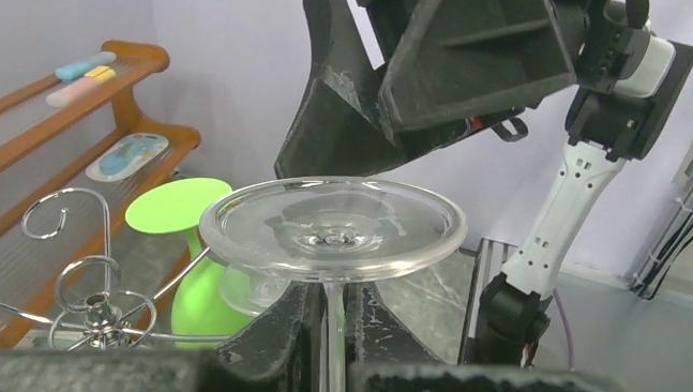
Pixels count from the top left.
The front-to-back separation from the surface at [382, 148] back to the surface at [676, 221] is 53.1 cm.
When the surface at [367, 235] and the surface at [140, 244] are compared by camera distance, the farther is the surface at [140, 244].
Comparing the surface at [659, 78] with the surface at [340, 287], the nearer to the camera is the surface at [340, 287].
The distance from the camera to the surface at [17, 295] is 49.4 cm.
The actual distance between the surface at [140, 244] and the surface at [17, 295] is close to 31.9 cm.
